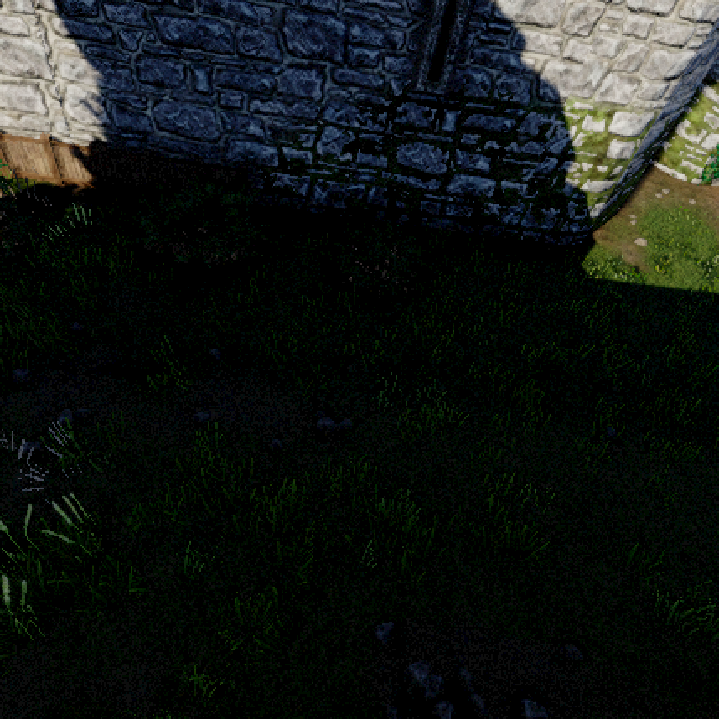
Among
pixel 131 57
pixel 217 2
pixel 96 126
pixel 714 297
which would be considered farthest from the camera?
pixel 714 297

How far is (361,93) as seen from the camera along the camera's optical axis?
10589 mm

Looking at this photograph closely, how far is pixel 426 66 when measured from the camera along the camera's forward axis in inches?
395

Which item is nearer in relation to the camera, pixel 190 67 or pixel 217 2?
pixel 217 2

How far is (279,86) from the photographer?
1051cm

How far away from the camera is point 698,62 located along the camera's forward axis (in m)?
10.7

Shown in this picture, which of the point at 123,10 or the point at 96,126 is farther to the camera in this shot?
the point at 96,126

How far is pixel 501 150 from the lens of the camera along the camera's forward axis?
454 inches

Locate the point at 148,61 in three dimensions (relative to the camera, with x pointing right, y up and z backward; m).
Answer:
(-3.94, 5.64, -10.18)

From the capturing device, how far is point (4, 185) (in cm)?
1019

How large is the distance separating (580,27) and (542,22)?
0.74 metres

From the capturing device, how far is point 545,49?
9869mm

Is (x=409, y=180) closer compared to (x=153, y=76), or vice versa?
(x=153, y=76)

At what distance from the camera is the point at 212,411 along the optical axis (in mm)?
9004

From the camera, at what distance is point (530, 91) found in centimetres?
1050

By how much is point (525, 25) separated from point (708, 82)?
9.21 metres

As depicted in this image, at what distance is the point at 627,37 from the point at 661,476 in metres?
8.14

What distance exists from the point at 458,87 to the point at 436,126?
0.89m

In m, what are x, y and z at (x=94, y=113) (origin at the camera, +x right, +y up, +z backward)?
(-5.31, 5.01, -11.01)

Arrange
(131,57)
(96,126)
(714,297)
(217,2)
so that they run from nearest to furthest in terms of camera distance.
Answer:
(217,2) → (131,57) → (96,126) → (714,297)

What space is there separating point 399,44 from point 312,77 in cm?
179

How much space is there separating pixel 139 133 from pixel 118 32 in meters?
1.96

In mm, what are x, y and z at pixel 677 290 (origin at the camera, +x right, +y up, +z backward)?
(8196, 1783, -13294)
